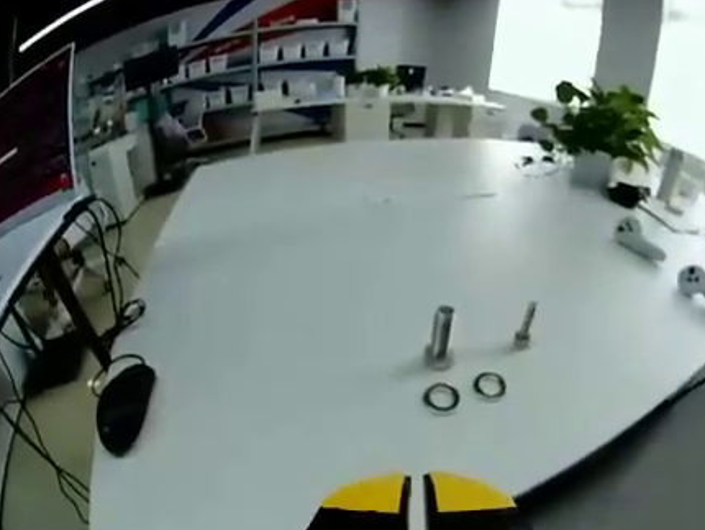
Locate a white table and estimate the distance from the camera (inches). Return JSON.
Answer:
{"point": [307, 248], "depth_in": 22.3}
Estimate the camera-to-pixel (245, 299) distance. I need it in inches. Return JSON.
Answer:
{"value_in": 18.3}
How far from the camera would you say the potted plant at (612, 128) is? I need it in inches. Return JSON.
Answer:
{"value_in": 28.9}
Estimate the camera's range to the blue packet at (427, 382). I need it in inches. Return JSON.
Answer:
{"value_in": null}
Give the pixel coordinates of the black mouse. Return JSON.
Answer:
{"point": [127, 407]}
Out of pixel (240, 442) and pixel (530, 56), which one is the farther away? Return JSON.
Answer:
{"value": "pixel (530, 56)"}
